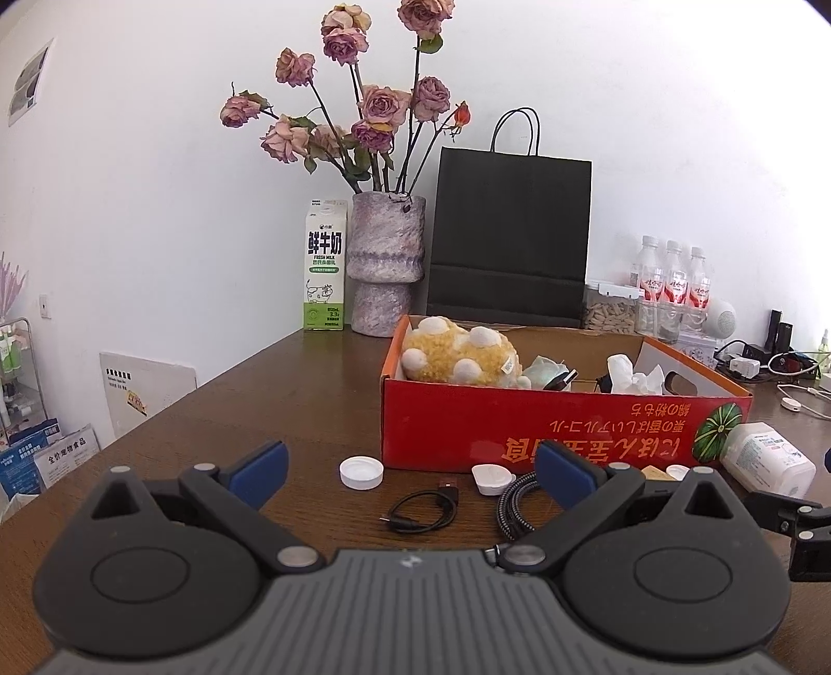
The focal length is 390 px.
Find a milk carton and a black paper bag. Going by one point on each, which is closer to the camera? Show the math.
Milk carton: at (324, 268), depth ~ 65.0 cm
Black paper bag: at (512, 216), depth ~ 57.6 cm
Compare the depths: 57.6 < 65.0
Answer: black paper bag
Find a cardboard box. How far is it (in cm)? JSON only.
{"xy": [434, 427], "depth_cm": 26.0}
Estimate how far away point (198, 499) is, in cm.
7.5
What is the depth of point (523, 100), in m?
0.610
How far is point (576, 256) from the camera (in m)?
0.566
